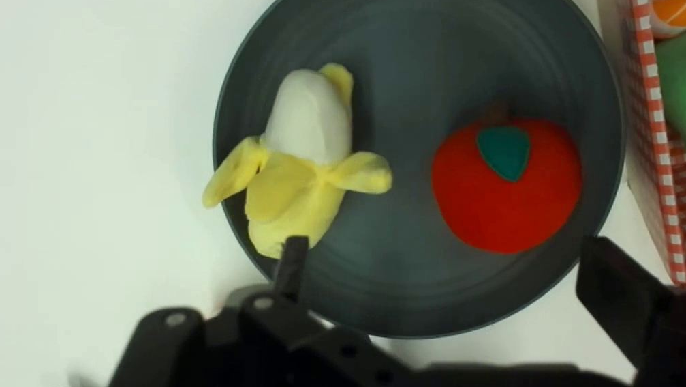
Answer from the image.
> Quick one: depth of the surface at (199, 142)? Reply in plain English.
I'd estimate 35.2 cm.
> What's the camera's distance to the surface at (130, 52)? Reply in plain English.
It's 33.5 cm away.
> between the surface at (28, 314) and the surface at (592, 61) which is further from camera
Reply in plain English.
The surface at (28, 314) sits farther back.
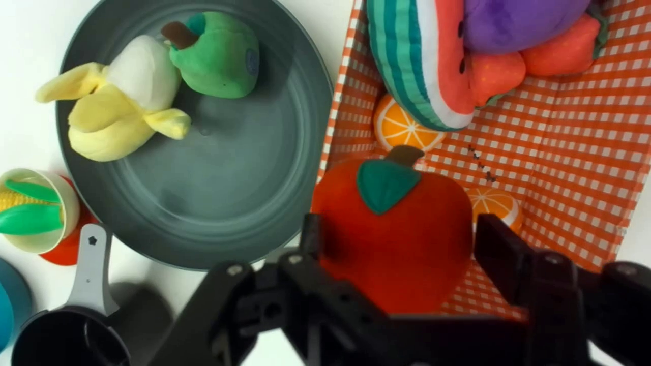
> Quick one: depth of the surface at (396, 116)? Reply in plain English.
I'd estimate 27.6 cm.
> What's the camera's distance to the surface at (578, 306)? Reply in plain English.
It's 9.1 cm away.
> between the surface at (49, 117) and the surface at (124, 93) which is further from camera
Reply in plain English.
The surface at (49, 117) sits farther back.
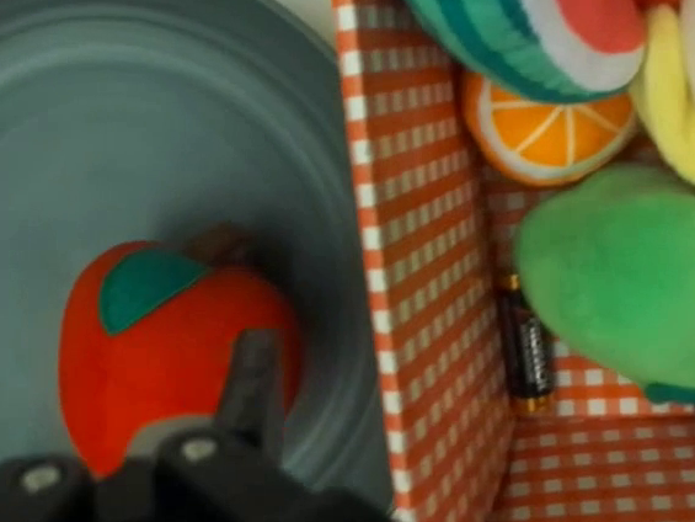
> Quick one: depth of the surface at (326, 79)? Reply in plain English.
I'd estimate 28.9 cm.
> What's the camera's distance to the surface at (118, 198)? Reply in plain English.
It's 33.3 cm away.
> between the surface at (363, 513) and the surface at (83, 4) which is further from camera
Reply in plain English.
The surface at (83, 4) sits farther back.
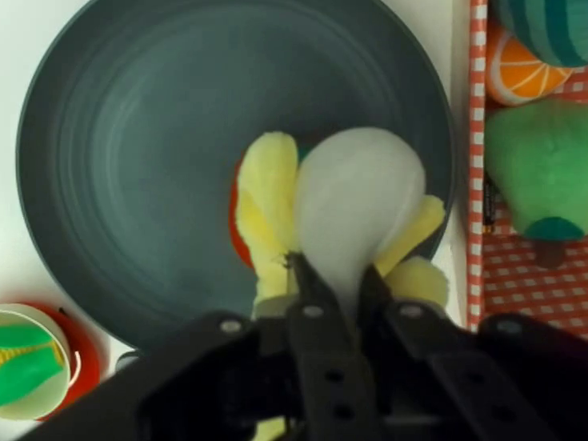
> Quick one: depth of the surface at (162, 90)? Reply in plain English.
I'd estimate 34.4 cm.
> What's the camera's distance to the surface at (217, 30)? Reply in plain English.
It's 33.4 cm away.
> between the surface at (350, 122) and the surface at (362, 188) which is further from camera
Reply in plain English.
The surface at (350, 122) sits farther back.
